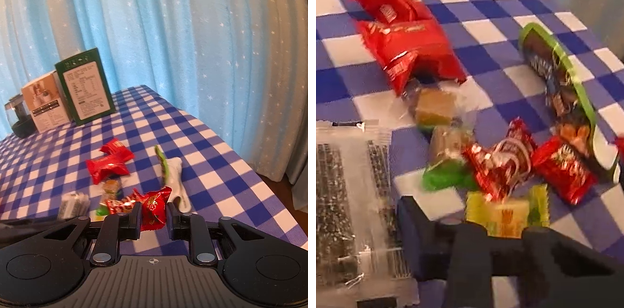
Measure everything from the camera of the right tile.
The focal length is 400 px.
How far back from the lens is point x=531, y=95? Tell me briefly. -> The camera is 27.2 cm from point x=531, y=95.
distance camera the red snack pouch at x=407, y=32
Tell me briefly. -> Around 21.4 cm.
Depth of point x=531, y=205 from the viewer? Tell me briefly. -> I'd estimate 19.0 cm.
From where this photo was taken, how far away is point x=317, y=73? Tell me briefly. -> I'd estimate 21.6 cm.
